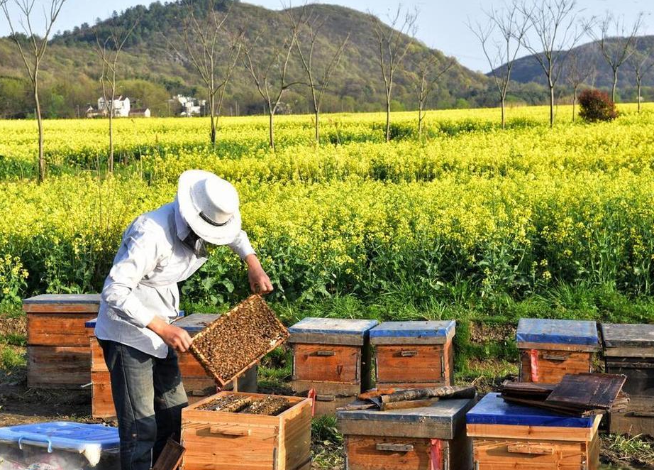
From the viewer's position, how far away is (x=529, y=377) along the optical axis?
20.9 ft

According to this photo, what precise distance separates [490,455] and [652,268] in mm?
5547

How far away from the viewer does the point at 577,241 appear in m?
9.52

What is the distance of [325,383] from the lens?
6.83 m

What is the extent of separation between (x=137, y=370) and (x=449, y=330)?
2714mm

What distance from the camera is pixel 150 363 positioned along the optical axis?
483cm

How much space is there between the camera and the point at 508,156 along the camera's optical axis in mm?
19389

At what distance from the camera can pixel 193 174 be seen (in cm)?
480

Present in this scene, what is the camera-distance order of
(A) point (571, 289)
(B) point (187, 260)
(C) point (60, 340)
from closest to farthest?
1. (B) point (187, 260)
2. (C) point (60, 340)
3. (A) point (571, 289)

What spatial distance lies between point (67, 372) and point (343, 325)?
272 cm

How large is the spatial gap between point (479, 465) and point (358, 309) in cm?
473

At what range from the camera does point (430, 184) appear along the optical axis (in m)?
15.0

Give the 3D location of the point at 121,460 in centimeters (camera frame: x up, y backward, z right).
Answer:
(-125, -483, -114)

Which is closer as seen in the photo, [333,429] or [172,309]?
[172,309]

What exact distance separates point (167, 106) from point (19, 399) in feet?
239

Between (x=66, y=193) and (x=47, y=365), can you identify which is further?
(x=66, y=193)

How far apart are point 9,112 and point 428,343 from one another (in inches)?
2681

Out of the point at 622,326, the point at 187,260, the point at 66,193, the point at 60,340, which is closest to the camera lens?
the point at 187,260

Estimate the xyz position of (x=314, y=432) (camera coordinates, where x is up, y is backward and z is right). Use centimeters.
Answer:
(-154, -673, -10)

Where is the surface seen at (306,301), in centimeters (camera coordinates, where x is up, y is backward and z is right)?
(-73, -947, -22)

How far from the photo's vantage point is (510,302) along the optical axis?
8.98 m

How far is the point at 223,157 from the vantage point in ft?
82.5

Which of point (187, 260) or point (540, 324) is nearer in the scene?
point (187, 260)
